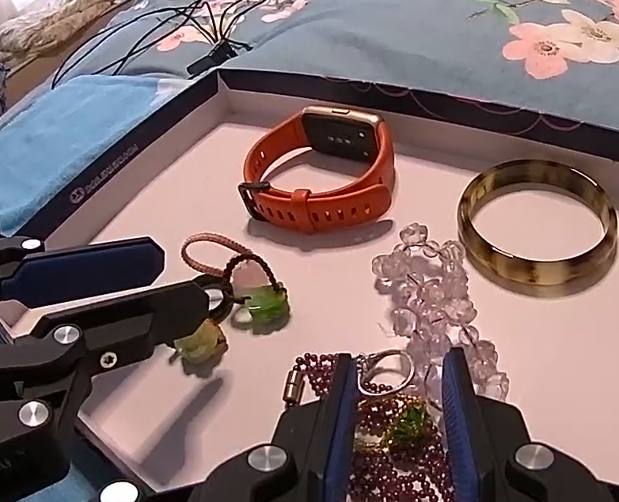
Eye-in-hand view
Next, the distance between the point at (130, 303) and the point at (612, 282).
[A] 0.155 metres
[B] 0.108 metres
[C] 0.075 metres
[A] 0.155 metres
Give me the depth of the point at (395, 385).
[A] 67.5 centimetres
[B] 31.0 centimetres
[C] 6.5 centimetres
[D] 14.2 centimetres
[D] 14.2 centimetres
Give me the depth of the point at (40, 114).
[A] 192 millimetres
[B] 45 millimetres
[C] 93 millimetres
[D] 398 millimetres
[D] 398 millimetres
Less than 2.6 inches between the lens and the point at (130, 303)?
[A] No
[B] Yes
[A] No
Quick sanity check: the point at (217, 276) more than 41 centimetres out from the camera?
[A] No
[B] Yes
[A] No
